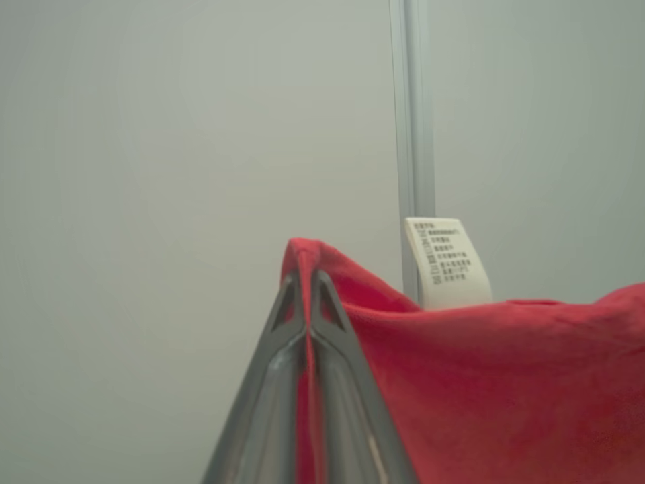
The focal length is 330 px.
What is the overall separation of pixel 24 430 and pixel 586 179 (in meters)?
0.98

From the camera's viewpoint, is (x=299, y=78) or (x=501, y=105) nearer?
(x=299, y=78)

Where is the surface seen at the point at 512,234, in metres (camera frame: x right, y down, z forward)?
(0.337, -0.012, 0.590)

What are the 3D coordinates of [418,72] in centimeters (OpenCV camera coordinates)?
(14.6, -25.8, 51.4)

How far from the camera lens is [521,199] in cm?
59.6

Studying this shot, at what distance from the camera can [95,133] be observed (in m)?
0.41

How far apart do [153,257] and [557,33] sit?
76.5 centimetres

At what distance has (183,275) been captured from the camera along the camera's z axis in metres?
0.45

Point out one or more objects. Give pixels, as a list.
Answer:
- garment (521,376)

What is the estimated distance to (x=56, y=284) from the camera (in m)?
0.40

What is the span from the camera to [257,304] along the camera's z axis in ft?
1.58

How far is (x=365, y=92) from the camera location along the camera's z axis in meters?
0.51

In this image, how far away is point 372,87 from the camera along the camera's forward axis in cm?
51.0

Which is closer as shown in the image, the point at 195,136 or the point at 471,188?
the point at 195,136

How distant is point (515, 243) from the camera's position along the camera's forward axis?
0.59 m

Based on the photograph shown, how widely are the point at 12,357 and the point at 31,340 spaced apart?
0.03m

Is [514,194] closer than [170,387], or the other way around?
[170,387]

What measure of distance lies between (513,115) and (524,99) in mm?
36
